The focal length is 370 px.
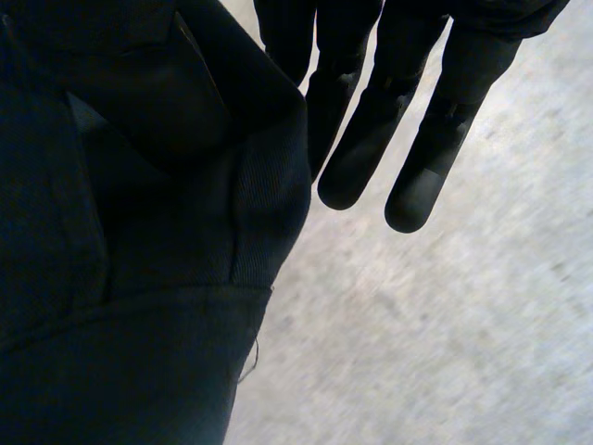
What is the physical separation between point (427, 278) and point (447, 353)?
13.8 cm

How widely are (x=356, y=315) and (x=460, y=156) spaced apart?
38.2 centimetres

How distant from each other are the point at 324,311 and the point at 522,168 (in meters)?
0.48

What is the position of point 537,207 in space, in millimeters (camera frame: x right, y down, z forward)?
(475, -24, 703)

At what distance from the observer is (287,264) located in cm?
72.3

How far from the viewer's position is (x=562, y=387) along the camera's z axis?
24.89 inches

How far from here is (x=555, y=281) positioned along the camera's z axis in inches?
26.45

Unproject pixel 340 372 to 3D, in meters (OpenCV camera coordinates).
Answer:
(0.087, 0.281, 0.671)

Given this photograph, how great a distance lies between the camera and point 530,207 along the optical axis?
0.70 metres

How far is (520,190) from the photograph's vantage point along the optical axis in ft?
2.34

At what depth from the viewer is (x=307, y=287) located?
0.71 metres

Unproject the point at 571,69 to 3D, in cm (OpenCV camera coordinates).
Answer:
(58.0, -31.2, 75.4)

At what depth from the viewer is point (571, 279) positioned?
67.0 centimetres

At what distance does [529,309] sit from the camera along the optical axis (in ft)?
2.18

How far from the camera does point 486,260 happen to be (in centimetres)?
69.0

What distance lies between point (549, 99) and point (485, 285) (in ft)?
1.35

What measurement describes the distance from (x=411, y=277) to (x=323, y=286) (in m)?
0.17

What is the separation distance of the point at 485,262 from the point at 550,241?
5.21 inches
